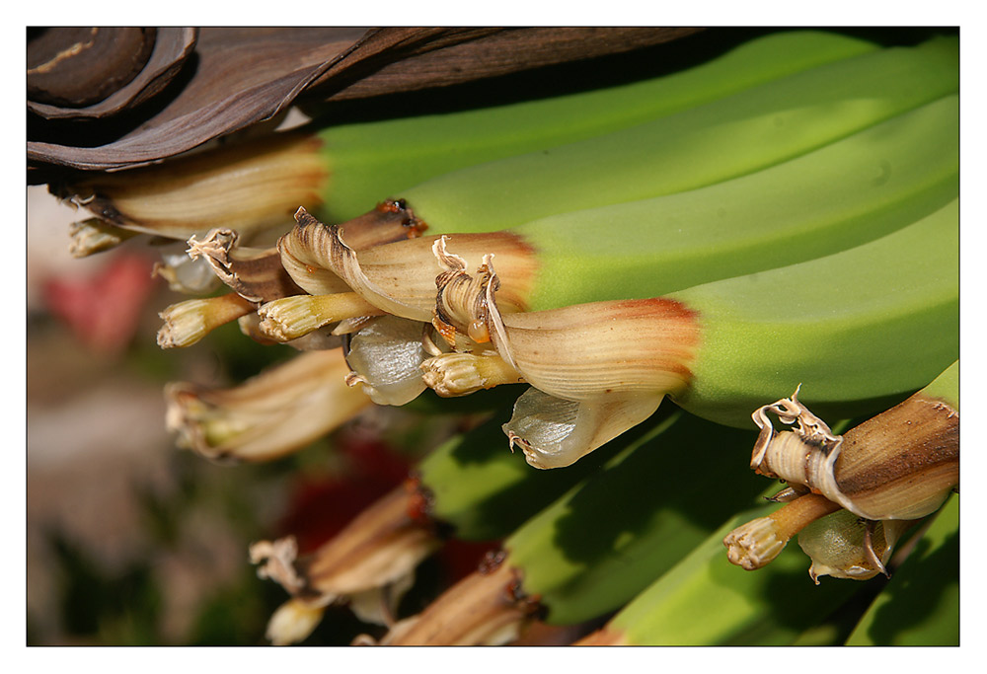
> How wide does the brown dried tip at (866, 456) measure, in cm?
1.5 cm
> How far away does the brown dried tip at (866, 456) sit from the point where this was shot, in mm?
155 mm
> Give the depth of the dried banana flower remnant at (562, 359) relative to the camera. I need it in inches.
6.1 in
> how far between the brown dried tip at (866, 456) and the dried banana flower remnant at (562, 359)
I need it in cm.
5.0 cm
